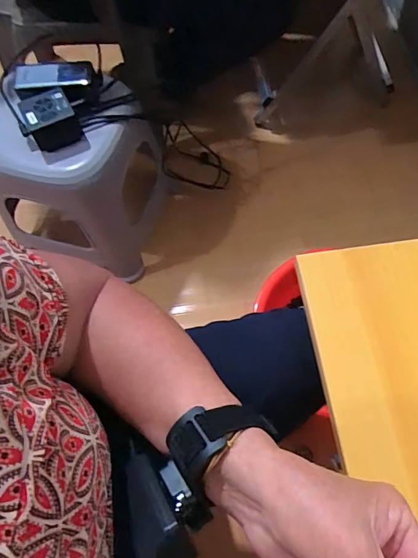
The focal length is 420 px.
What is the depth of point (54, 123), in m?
0.63
